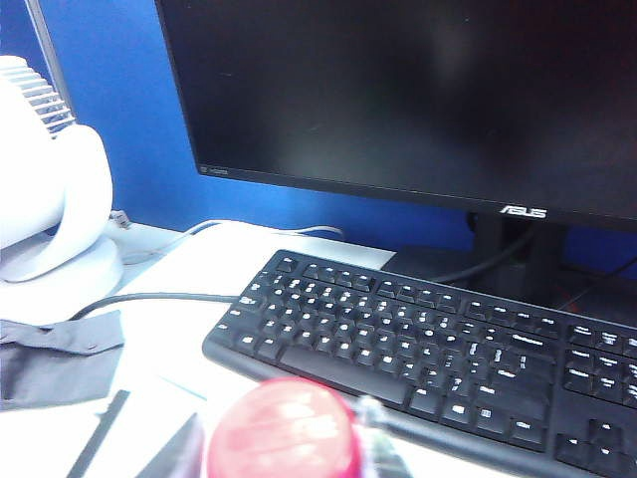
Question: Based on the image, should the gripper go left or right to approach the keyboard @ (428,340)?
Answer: Right.

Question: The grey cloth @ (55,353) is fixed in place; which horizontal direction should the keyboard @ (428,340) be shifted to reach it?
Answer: Left.

